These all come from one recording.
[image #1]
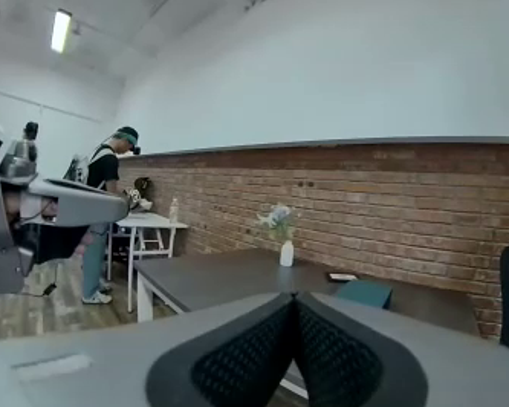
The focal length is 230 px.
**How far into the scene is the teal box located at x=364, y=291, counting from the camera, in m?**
0.64 meters or so.

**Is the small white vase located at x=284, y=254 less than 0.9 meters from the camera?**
no

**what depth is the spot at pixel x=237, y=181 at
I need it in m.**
Depth: 1.68 meters.

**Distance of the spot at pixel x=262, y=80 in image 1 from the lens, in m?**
The depth is 1.41 meters.

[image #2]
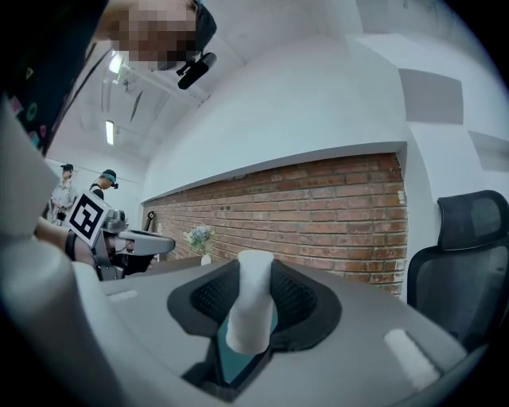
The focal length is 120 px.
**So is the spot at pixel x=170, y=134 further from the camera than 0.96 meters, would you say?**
yes

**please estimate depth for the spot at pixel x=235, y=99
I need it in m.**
Somewhere near 0.87 meters.

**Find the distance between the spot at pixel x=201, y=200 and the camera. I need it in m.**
Depth: 1.08 meters.

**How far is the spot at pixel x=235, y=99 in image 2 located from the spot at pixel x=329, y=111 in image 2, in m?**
Just about 0.84 meters.

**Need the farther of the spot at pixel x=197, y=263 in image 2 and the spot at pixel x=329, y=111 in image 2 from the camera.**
The spot at pixel x=197, y=263 in image 2 is deeper.

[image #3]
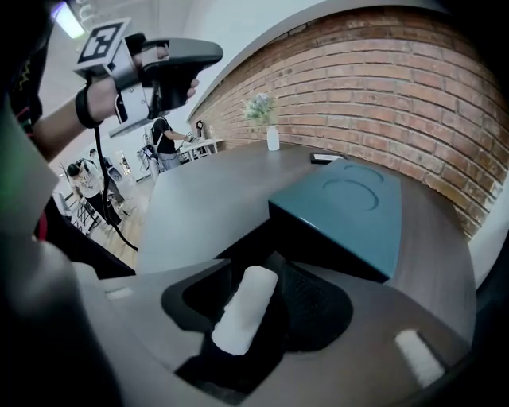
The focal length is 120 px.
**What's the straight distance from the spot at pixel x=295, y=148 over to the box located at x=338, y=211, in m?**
About 0.57 meters, straight-line.

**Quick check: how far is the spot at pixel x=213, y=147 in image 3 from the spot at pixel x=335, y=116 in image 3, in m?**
It's about 1.48 meters.

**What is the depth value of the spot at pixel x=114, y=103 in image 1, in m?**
About 4.26 meters.

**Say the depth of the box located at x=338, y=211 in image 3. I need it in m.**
0.12 meters.

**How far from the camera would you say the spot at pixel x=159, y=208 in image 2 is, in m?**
Estimated at 1.90 meters.

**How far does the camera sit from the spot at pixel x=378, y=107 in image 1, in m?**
Roughly 0.88 meters from the viewpoint.

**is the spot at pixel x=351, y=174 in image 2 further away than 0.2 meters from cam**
yes

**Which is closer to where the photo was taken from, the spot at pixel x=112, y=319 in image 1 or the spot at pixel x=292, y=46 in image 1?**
the spot at pixel x=292, y=46 in image 1

